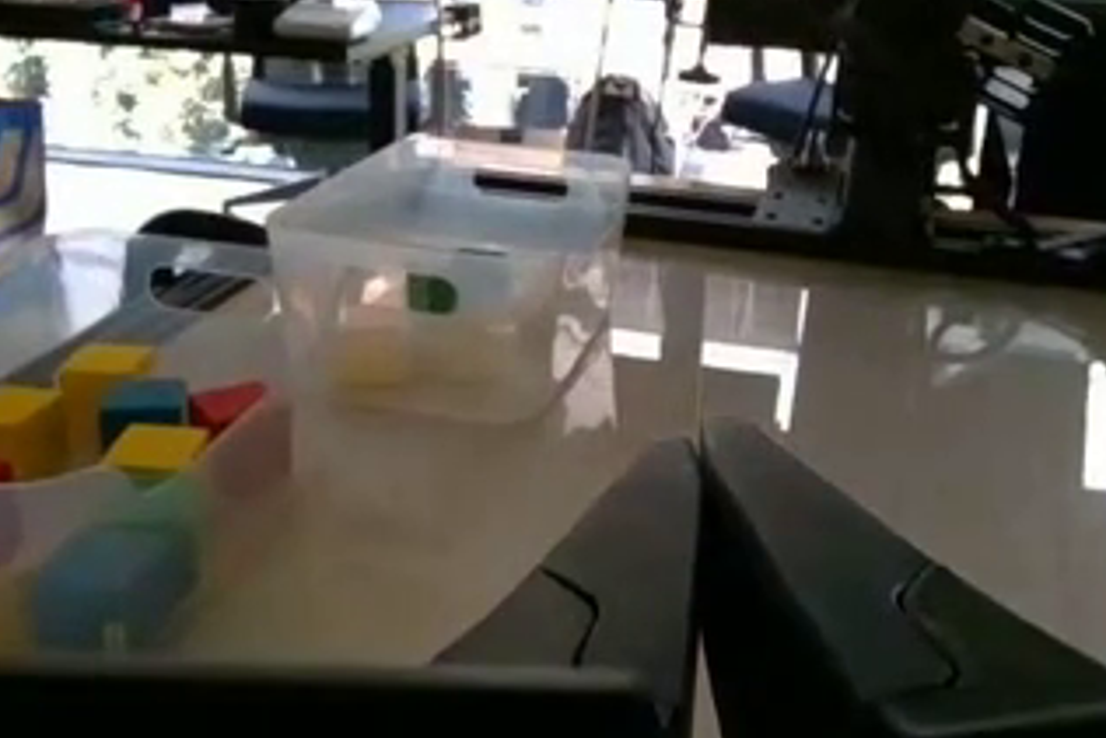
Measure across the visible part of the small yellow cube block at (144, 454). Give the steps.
Real span ≈ 3.2 cm
Opposite edges: (110, 454), (201, 454)
Span in pixels = 201 - 110 = 91 px
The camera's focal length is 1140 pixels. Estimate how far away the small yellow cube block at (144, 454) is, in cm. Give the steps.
Depth = focal length · real span / span in pixels = 1140 · 3.2 / 91 = 40.1 cm
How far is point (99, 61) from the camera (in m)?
3.348
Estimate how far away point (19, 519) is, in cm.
31.0
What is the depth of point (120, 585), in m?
0.333
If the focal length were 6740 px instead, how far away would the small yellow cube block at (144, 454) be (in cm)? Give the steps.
Depth = focal length · real span / span in pixels = 6740 · 3.2 / 91 = 237.0 cm
